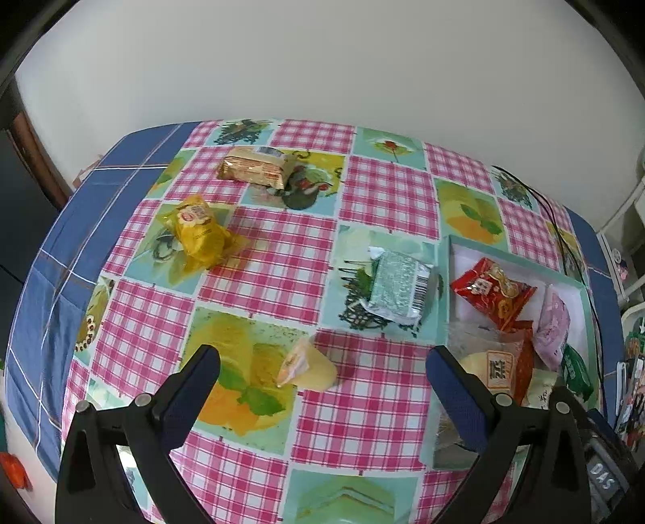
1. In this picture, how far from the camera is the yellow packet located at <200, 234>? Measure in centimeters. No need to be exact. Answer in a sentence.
The camera is 21 centimeters from the yellow packet located at <200, 234>.
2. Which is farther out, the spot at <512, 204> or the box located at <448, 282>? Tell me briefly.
the spot at <512, 204>
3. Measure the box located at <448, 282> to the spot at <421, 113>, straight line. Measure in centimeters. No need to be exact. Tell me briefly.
Just about 30 centimeters.
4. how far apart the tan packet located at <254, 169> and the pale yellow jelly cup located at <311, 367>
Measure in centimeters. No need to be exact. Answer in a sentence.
I'd say 22 centimeters.
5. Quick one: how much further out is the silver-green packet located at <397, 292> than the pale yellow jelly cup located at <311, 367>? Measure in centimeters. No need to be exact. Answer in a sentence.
It's 5 centimeters farther away.
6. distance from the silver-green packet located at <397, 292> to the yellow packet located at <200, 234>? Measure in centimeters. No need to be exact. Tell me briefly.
About 19 centimeters, straight-line.
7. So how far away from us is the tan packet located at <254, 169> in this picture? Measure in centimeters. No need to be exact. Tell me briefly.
Somewhere near 26 centimeters.
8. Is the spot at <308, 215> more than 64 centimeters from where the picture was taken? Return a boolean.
False
